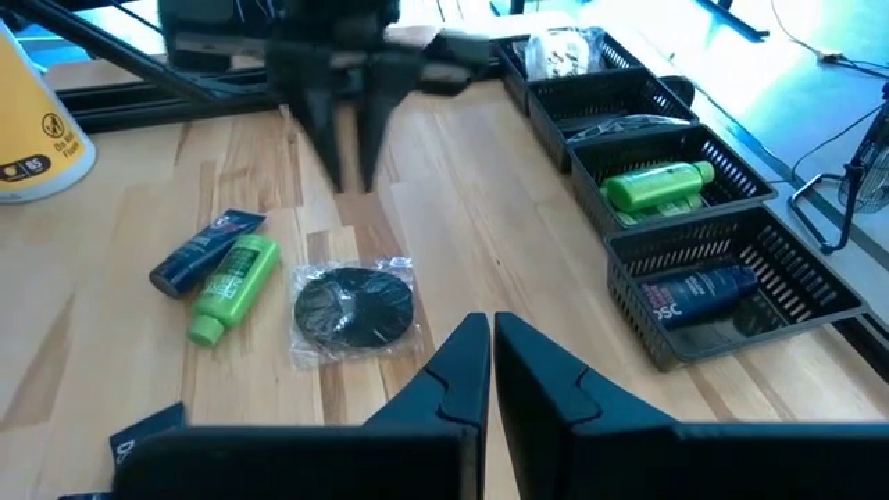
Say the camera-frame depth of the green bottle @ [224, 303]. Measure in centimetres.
Depth: 34.2cm.
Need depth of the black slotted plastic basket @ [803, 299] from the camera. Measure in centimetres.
Its depth is about 35.3cm.
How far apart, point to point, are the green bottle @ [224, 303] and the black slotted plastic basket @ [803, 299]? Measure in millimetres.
About 451mm apart.
